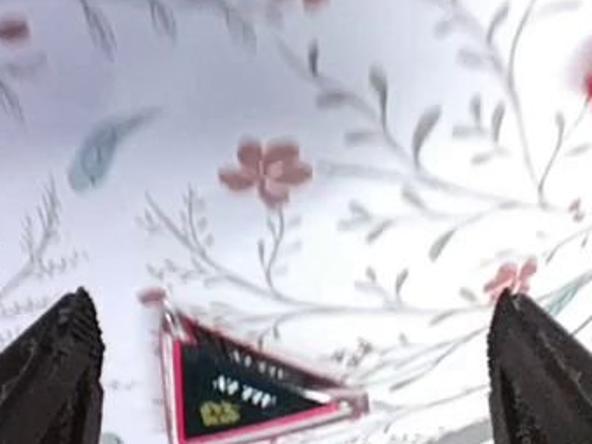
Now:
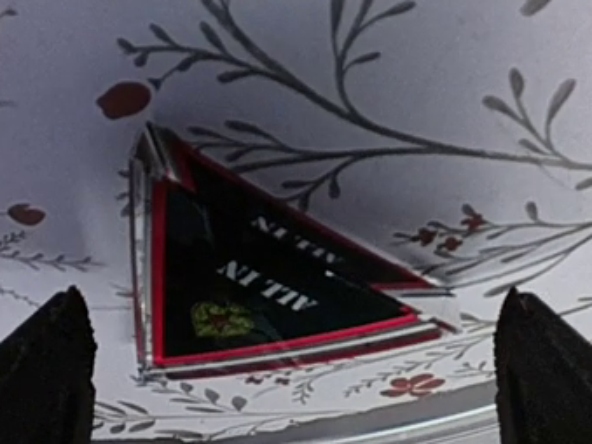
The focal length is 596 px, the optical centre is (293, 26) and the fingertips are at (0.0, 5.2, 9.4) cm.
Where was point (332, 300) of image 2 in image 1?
[286, 399]
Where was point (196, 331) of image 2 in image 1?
[204, 421]
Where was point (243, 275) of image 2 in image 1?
[229, 384]
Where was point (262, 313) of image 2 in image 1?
[244, 408]
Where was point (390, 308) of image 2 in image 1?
[320, 400]
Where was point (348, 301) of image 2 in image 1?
[296, 399]
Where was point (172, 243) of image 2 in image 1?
[185, 369]
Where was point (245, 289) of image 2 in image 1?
[231, 394]
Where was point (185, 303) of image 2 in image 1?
[196, 403]
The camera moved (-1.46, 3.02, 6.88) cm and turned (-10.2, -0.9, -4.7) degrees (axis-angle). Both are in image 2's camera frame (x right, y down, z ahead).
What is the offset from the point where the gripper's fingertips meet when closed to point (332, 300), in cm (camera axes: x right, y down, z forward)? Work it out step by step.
Match in image 1: (286, 399)
Lens distortion: too large to triangulate
Estimated depth ≈ 9.5 cm
Right of the camera ≈ 0.7 cm
Down from the camera ≈ 4.7 cm
From the fingertips = (right, down, depth) − fingertips = (0.7, 4.7, 9.5) − (0.0, 5.2, 9.4) = (0.7, -0.5, 0.1) cm
Would the fingertips close on that exact spot? yes
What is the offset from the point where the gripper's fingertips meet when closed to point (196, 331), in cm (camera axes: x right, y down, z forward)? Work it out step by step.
Match in image 1: (204, 421)
Lens distortion: too large to triangulate
Estimated depth ≈ 9.9 cm
Right of the camera ≈ -1.8 cm
Down from the camera ≈ 5.6 cm
From the fingertips = (right, down, depth) − fingertips = (-1.8, 5.6, 9.9) − (0.0, 5.2, 9.4) = (-1.8, 0.4, 0.5) cm
Would the fingertips close on that exact spot? yes
